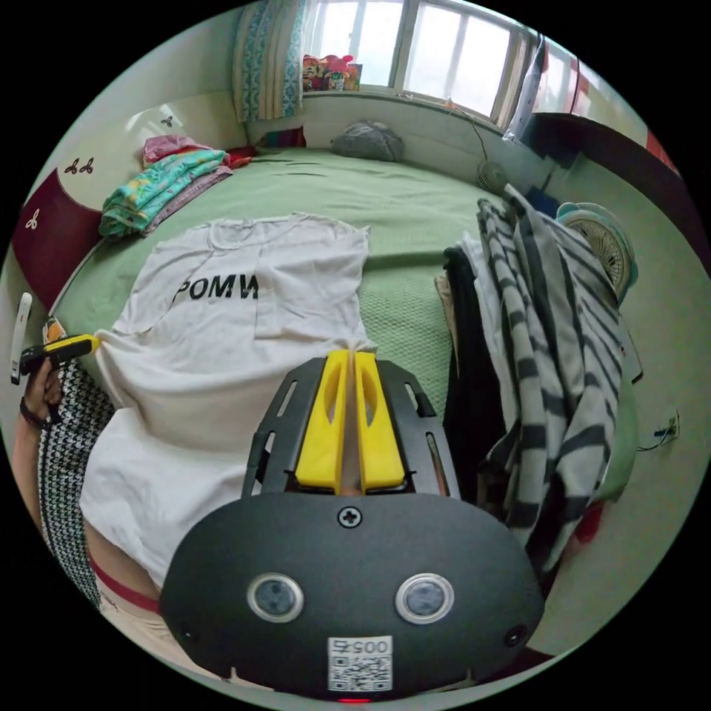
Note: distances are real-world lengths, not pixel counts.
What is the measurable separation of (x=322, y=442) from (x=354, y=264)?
28.0cm

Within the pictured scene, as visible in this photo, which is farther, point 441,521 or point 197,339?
point 197,339

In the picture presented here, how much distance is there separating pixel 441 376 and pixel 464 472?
0.115m

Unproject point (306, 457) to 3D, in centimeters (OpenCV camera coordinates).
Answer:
(-1.8, 3.3, 6.5)

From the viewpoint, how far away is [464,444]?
0.180m

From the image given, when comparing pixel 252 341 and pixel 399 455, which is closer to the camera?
pixel 399 455

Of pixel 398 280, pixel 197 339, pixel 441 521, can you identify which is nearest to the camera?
pixel 441 521

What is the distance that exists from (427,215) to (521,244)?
1.378 ft

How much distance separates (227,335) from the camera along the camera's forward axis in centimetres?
24.6

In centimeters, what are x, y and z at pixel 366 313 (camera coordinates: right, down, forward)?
(1.2, -6.2, 27.7)

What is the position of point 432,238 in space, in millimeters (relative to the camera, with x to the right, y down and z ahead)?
(161, -260, 385)

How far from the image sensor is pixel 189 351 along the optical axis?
0.753 ft

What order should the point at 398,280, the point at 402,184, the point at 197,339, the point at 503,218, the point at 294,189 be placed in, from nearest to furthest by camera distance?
the point at 503,218
the point at 197,339
the point at 398,280
the point at 294,189
the point at 402,184

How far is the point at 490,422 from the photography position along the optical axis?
0.150m

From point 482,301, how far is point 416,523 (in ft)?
0.596

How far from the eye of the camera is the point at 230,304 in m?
0.270

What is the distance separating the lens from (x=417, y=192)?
56.5cm

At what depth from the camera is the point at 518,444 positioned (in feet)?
0.271

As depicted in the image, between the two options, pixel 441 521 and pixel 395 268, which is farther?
pixel 395 268

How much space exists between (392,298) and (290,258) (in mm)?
179

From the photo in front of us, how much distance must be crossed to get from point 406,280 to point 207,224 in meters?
0.473

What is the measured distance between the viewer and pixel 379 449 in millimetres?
68

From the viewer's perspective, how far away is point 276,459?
63mm
